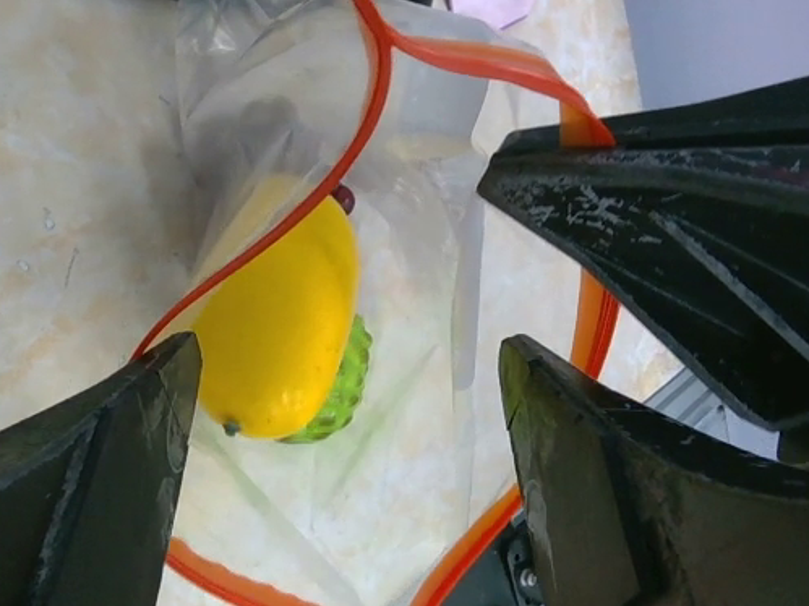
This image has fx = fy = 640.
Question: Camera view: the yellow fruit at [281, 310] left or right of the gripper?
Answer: left

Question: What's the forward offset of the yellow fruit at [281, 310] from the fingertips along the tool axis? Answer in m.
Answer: 0.064

